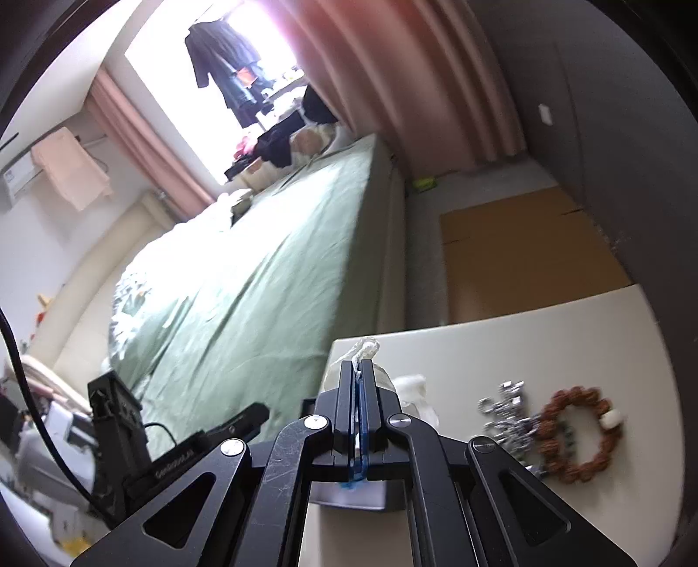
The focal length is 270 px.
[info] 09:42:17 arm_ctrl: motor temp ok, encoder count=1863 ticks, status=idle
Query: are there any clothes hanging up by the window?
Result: yes, some dark clothes are hanging in front of the window.
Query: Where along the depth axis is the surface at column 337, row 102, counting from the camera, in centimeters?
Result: 115.1 cm
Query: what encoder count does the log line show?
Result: 1863 ticks
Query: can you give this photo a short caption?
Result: a robot gripper reaches over a white table in a bright bedroom.
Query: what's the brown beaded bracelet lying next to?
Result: a silvery metal chain-like bunch
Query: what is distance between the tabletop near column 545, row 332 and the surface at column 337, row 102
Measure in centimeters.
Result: 144.9 cm
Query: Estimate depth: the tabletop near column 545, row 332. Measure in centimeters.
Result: 23.7 cm
